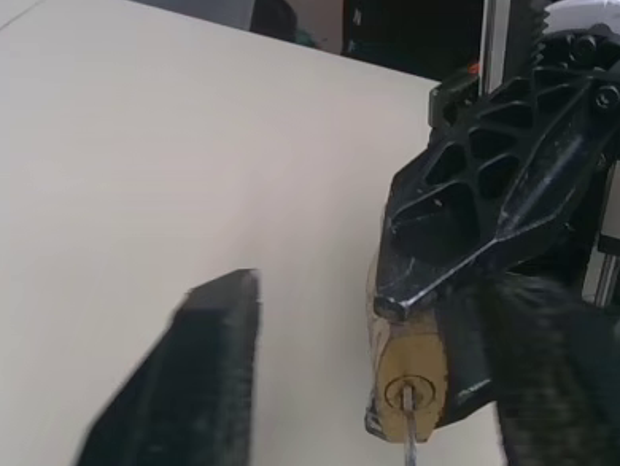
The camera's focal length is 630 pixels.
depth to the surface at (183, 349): 7.6 cm
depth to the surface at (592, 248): 14.4 cm
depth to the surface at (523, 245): 10.0 cm
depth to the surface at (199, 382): 7.0 cm
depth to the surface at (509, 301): 8.8 cm
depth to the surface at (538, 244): 10.4 cm
